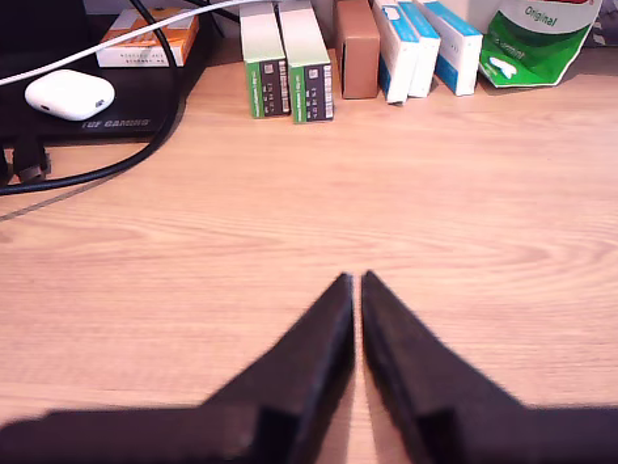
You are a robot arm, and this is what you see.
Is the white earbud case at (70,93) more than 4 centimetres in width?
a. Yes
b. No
a. Yes
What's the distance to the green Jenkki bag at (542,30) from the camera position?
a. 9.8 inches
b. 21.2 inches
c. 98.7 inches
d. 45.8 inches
b. 21.2 inches
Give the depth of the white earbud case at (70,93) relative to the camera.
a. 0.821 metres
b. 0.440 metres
b. 0.440 metres
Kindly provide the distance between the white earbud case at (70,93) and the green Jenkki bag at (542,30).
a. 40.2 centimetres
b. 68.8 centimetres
a. 40.2 centimetres
